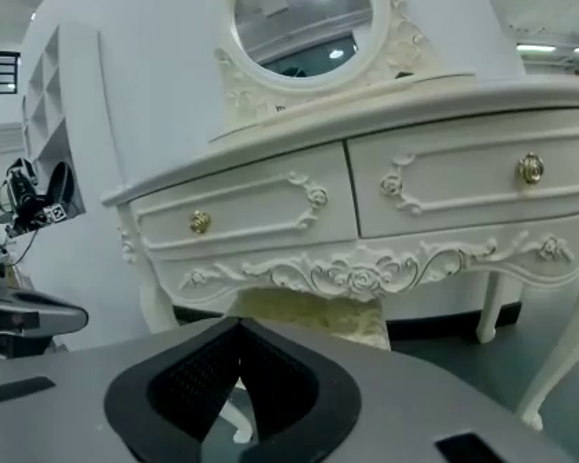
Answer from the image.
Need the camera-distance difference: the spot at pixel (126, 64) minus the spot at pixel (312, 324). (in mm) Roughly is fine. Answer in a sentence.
The gap is 236 millimeters.
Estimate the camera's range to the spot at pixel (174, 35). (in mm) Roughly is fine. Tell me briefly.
About 534 millimeters.
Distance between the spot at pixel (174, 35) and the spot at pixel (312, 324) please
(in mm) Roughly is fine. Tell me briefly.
1061 millimeters
